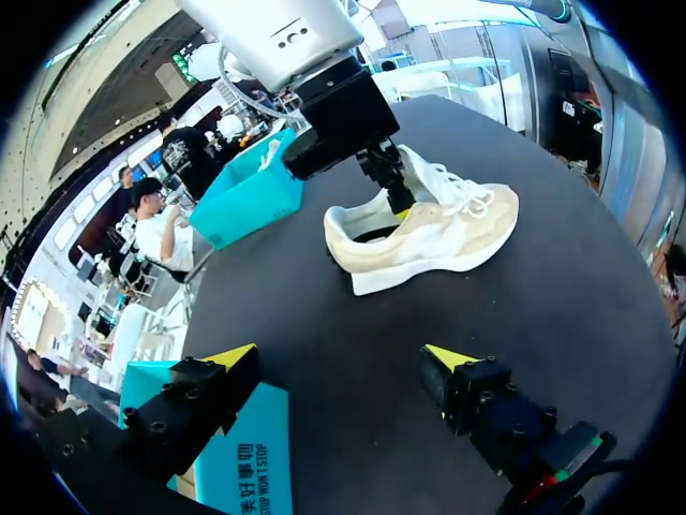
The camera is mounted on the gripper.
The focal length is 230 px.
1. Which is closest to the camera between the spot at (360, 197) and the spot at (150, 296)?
spot at (360, 197)
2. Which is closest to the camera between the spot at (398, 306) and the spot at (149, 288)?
spot at (398, 306)
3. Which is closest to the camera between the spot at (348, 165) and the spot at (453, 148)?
spot at (453, 148)
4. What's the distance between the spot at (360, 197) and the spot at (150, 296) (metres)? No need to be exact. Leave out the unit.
4.30
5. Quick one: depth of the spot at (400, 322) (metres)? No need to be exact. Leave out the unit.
0.27
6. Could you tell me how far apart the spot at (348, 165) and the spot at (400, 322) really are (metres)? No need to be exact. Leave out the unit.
0.47
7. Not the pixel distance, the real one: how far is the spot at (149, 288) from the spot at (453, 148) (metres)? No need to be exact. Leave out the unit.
4.93
